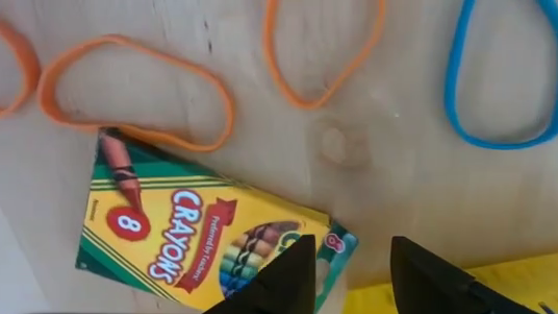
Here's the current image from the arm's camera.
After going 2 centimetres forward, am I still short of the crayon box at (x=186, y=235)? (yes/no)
yes
